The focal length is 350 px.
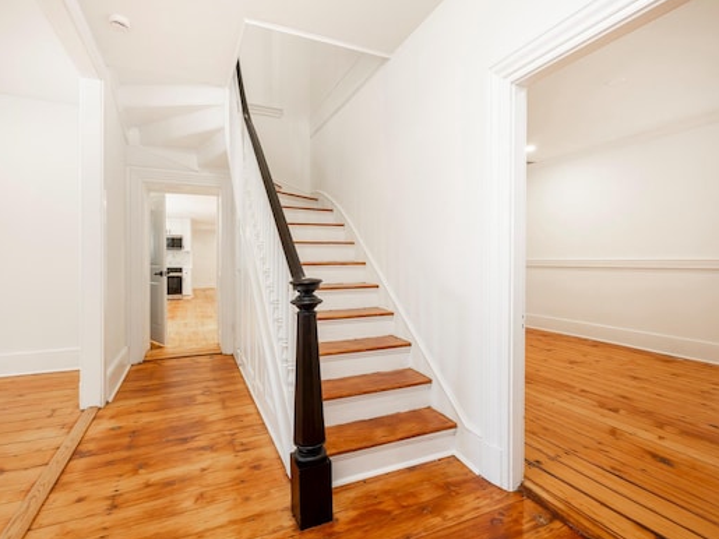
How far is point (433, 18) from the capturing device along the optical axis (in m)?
2.17

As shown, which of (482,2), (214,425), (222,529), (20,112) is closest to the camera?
(222,529)

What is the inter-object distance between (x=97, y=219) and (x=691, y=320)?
18.5 feet

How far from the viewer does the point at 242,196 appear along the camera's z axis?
297cm

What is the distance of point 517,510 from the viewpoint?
1.60 meters

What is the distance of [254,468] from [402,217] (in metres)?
1.85

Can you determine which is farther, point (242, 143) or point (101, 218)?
point (242, 143)

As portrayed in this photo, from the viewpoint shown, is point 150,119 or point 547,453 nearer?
point 547,453

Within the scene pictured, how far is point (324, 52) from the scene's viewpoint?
3.80m

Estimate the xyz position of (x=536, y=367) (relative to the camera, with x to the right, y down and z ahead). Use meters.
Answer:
(1.76, 0.98, 3.55)

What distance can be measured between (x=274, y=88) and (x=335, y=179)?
5.53 feet

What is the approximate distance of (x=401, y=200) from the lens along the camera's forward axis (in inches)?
101

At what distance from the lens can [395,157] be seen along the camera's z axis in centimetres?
263

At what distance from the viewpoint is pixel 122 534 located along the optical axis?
1372 millimetres

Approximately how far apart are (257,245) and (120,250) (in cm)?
148

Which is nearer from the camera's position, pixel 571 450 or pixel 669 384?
pixel 571 450

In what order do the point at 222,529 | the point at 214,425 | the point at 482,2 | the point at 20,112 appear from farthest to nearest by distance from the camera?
1. the point at 20,112
2. the point at 214,425
3. the point at 482,2
4. the point at 222,529

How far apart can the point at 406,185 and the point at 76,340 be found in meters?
3.51

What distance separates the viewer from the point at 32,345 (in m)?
3.17

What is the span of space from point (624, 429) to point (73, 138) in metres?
5.14

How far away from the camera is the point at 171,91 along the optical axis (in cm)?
295

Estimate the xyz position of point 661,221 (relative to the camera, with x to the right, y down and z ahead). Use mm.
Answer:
(3366, -547, 4033)

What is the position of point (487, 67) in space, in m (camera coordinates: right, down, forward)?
(0.64, -1.01, 1.75)
